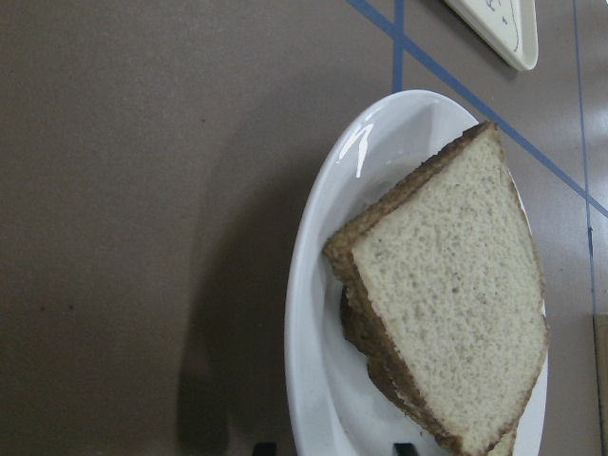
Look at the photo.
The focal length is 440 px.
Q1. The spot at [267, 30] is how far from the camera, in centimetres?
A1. 19.2 centimetres

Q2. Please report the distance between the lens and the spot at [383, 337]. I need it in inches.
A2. 6.4 inches

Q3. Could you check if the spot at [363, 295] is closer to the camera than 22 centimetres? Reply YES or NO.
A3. YES

